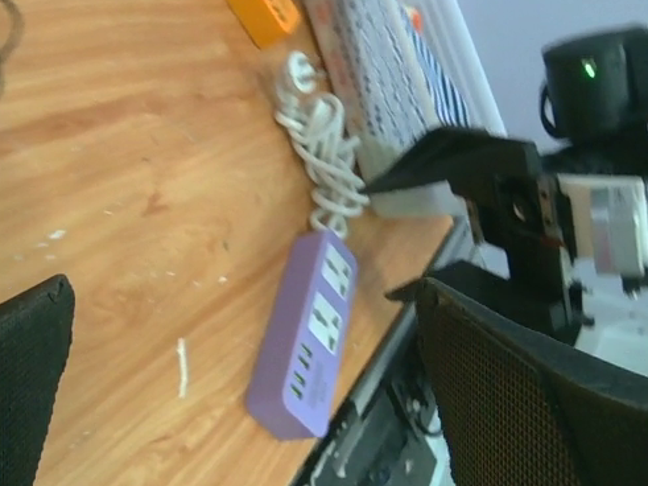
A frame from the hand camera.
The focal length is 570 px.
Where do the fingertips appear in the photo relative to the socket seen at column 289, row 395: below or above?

above

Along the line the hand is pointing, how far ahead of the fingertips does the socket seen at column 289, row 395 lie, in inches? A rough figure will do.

2 in

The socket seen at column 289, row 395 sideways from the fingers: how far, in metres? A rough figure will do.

0.03 m right

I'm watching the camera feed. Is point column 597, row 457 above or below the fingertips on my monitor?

below

